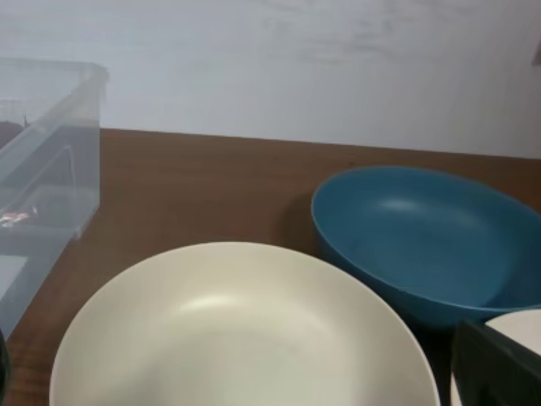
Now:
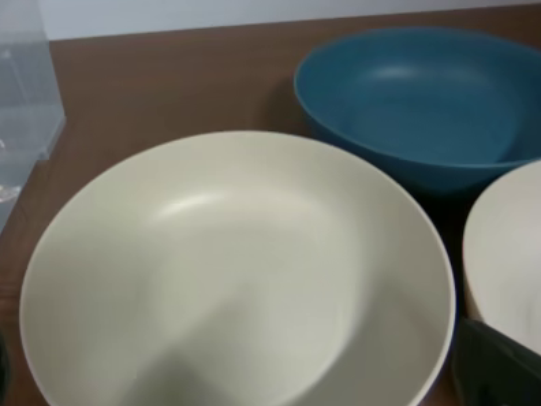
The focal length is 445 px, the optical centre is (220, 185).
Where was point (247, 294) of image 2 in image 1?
[248, 398]
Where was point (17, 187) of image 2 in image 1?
[49, 263]
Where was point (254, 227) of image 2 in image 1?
[261, 334]
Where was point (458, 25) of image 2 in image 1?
[462, 168]
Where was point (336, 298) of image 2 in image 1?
out of view
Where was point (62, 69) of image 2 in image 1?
[106, 153]
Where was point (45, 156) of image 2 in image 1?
[78, 235]
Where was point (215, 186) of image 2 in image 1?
[230, 289]
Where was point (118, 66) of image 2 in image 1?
[152, 159]
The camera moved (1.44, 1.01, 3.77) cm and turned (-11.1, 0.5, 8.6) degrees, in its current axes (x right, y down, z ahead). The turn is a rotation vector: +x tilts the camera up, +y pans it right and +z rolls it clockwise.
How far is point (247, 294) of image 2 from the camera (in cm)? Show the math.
Match in image 1: (248, 398)
Lens distortion: small
With the camera's turn undone = (248, 398) rotated by (11.1, -0.5, -8.6) degrees = (266, 294)
Shift in x = 266 - 247 = 19 px
Pixels from centre = 266 - 220 = 46 px
Depth = (focal length * move right - pixels from centre * move ahead) / shift = (445 * 1.44 - 46 * 3.77) / 19 = (640.8 - 173.42) / 19 = 467.38 / 19 = 24.6 cm
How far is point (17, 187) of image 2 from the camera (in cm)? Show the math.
Match in image 1: (49, 263)
Lens distortion: small
With the camera's turn undone = (49, 263) rotated by (11.1, -0.5, -8.6) degrees = (55, 201)
Shift in x = 55 - 17 = 38 px
Pixels from centre = 55 - 220 = -165 px
Depth = (focal length * move right - pixels from centre * move ahead) / shift = (445 * 1.44 - (-165) * 3.77) / 38 = (640.8 - (-622.05)) / 38 = 1262.85 / 38 = 33.2 cm
